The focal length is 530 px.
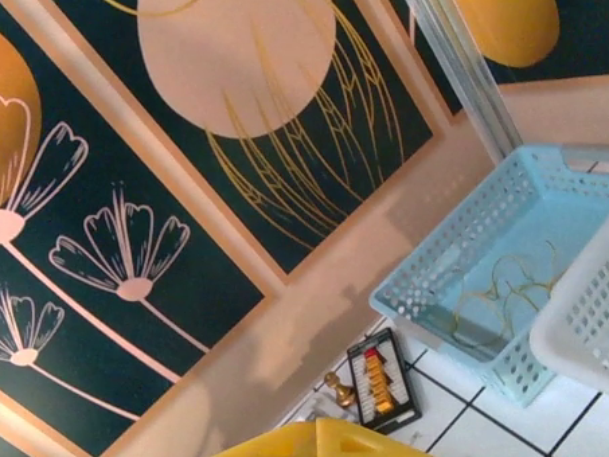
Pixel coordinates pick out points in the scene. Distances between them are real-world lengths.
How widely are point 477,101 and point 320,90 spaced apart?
254 mm

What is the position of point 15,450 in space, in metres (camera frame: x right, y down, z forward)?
(-0.355, 0.273, 0.634)

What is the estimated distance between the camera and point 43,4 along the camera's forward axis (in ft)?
1.875

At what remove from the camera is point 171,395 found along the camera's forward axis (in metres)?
0.706

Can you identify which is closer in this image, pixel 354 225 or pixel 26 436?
pixel 26 436

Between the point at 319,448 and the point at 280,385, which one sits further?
the point at 280,385

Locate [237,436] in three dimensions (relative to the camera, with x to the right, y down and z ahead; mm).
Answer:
(-98, 301, 755)

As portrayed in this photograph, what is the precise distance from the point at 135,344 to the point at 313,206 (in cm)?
30.2

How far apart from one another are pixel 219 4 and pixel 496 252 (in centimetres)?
46.2

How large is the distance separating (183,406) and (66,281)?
233 mm

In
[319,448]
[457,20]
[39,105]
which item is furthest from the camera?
[457,20]

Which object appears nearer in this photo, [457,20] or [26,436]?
[26,436]

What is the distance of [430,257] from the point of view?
66.1 cm

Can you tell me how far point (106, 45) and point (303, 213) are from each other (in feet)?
1.050

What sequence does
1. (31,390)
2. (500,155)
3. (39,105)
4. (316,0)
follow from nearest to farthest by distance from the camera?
(39,105), (31,390), (316,0), (500,155)

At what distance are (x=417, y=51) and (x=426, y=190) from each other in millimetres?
202

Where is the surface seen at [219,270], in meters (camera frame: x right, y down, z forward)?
(-0.113, 0.057, 0.707)

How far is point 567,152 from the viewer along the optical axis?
625mm

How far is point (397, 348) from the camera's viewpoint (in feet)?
2.108

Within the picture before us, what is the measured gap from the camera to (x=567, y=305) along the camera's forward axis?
0.437 meters

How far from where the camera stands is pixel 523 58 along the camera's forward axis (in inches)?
28.37

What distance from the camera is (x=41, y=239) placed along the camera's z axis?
60.8 cm

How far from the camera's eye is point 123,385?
0.676 meters
